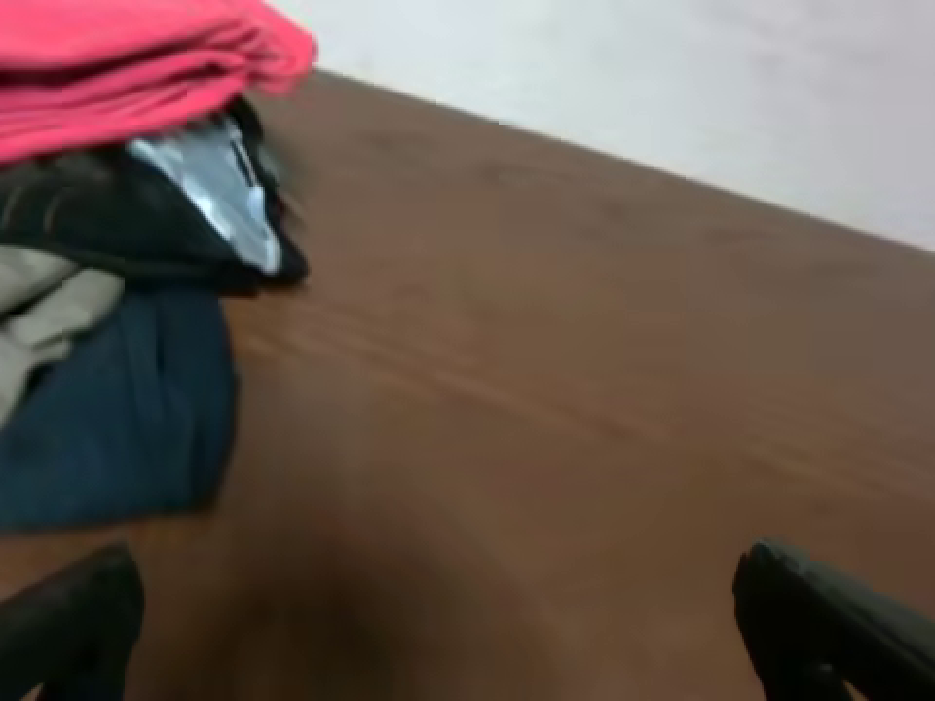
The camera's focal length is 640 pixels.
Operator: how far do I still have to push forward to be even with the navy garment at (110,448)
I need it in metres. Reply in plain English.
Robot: About 0.107 meters, forward only.
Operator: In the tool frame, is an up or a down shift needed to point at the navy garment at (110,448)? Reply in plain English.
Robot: Move the gripper down.
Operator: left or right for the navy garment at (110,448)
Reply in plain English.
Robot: Left, that's it.
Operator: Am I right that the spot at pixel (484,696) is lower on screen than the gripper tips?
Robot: Yes.
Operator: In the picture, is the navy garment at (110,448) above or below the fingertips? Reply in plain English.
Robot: The navy garment at (110,448) appears above the fingertips in the picture.
